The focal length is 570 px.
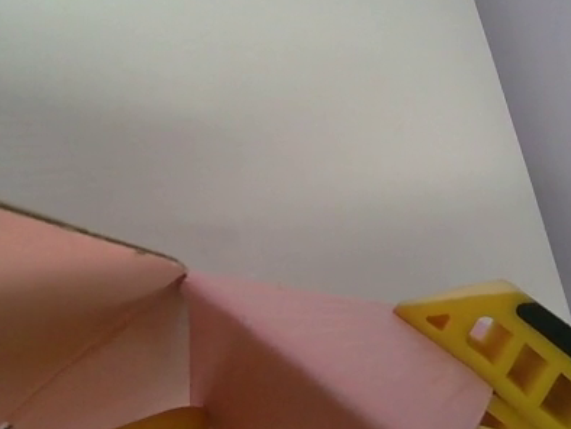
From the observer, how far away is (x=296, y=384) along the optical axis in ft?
0.27

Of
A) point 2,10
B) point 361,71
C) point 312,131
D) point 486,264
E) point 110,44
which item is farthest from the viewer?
point 486,264

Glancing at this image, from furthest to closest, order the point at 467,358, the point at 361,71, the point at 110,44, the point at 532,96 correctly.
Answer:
the point at 532,96 → the point at 361,71 → the point at 110,44 → the point at 467,358

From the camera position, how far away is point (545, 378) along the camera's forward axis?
14.6cm

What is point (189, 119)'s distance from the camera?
276 millimetres

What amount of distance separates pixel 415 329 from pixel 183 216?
0.13 meters

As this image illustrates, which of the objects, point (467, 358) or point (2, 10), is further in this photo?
point (2, 10)

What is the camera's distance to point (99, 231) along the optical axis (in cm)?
22.4

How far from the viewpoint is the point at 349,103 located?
39.3 cm

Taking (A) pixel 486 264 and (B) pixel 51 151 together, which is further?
(A) pixel 486 264

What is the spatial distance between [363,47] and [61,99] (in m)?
0.26

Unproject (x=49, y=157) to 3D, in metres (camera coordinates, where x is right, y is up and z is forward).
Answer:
(-0.088, 0.021, 0.217)

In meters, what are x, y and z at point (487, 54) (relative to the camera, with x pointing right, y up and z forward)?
(0.236, 0.186, 0.655)

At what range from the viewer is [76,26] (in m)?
0.24

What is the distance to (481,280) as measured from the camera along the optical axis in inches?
19.31

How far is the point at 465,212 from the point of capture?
19.71 inches

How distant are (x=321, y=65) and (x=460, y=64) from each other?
259 millimetres

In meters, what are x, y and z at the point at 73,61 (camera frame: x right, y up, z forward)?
(-0.086, 0.062, 0.235)

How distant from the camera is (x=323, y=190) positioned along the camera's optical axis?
0.35 m

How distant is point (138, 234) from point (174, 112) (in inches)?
2.55

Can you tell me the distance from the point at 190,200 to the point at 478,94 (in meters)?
0.43

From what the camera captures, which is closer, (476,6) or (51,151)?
(51,151)

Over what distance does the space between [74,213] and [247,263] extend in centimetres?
9.1
